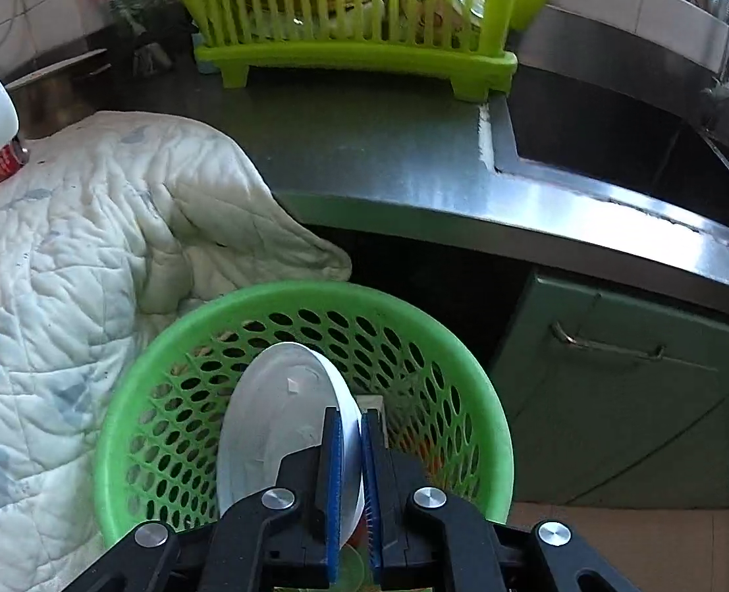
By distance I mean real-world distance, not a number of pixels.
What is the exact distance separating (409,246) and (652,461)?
0.551m

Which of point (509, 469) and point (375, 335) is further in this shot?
point (375, 335)

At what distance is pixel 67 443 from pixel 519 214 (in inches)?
14.76

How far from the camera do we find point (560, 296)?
0.310m

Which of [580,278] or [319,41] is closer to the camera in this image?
[580,278]

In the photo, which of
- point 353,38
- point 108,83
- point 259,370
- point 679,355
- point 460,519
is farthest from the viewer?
point 108,83

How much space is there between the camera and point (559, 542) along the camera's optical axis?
0.197ft

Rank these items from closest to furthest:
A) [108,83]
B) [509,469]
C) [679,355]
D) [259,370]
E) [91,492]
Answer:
[259,370] < [509,469] < [91,492] < [679,355] < [108,83]

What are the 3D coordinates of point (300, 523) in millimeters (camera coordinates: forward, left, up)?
(73, 13, -46)

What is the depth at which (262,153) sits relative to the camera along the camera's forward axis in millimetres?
336

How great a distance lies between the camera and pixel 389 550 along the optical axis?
0.217ft

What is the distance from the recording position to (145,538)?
5.9cm

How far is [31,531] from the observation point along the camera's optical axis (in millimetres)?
171

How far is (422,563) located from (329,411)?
0.192 ft

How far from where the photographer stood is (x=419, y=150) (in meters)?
0.339

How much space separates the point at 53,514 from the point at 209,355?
0.183 metres

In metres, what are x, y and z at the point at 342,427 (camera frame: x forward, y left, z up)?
(0.113, 0.006, -0.038)

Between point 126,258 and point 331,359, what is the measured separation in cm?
19.6

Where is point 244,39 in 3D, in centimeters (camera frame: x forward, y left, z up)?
(40.7, 14.0, 31.4)

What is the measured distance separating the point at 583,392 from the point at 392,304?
0.865 feet

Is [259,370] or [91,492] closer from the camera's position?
[259,370]

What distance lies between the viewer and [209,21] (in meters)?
0.392

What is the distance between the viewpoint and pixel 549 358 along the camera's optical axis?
36.9 centimetres
